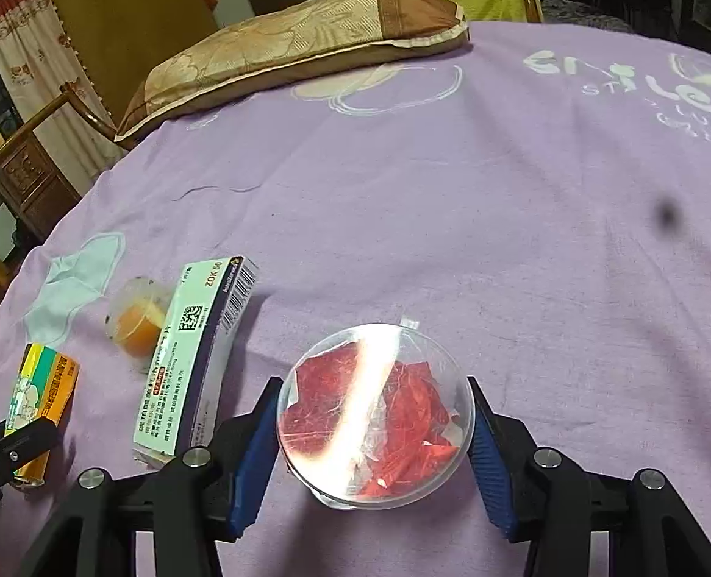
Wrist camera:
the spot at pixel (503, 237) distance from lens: 0.183 m.
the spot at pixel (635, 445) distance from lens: 0.102 m.
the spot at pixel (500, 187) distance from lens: 0.208 m.
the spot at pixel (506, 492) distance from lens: 0.067 m.
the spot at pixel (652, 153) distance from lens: 0.192 m.
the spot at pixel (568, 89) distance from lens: 0.275 m.
